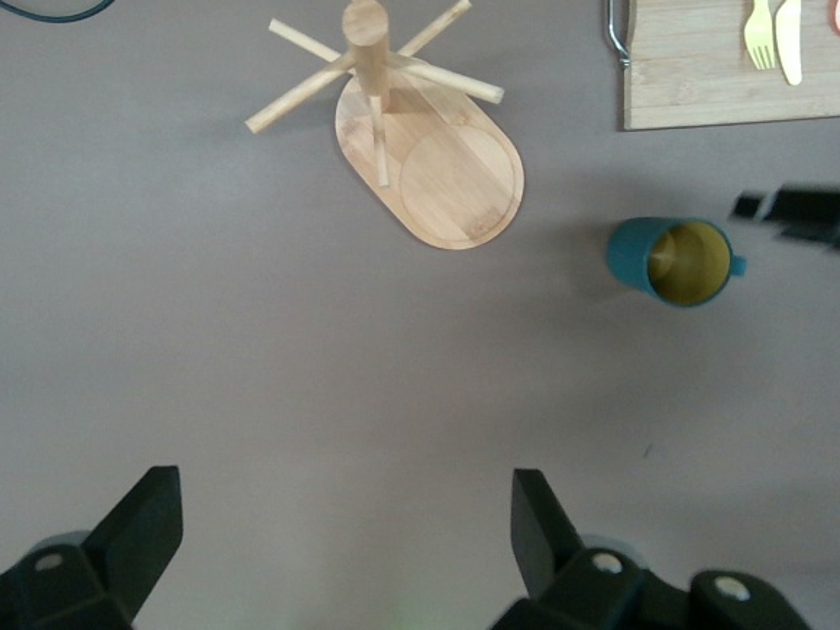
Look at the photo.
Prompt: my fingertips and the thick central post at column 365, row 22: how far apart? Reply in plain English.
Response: Straight-line range from the fingertips to the thick central post at column 365, row 22: 0.239 m.

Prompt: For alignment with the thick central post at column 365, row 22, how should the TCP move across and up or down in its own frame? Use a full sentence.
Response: To center the thick central post at column 365, row 22 on the tool axis, the gripper moves 0.002 m right and 0.190 m up.

